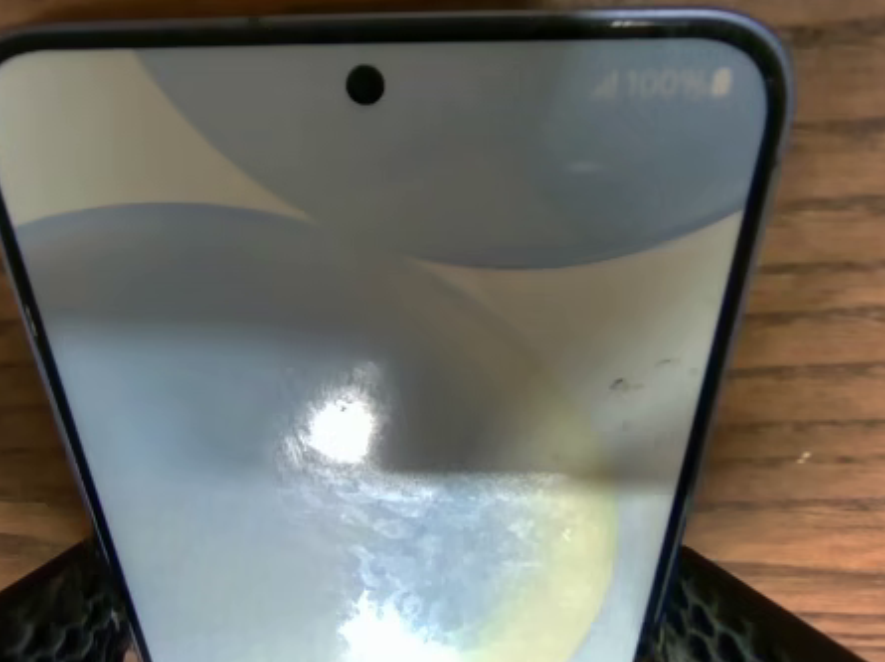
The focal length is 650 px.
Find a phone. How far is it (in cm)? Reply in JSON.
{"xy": [380, 227], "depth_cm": 6.4}
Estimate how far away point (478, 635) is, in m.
0.090
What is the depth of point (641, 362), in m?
0.070
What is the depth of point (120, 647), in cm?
8.8
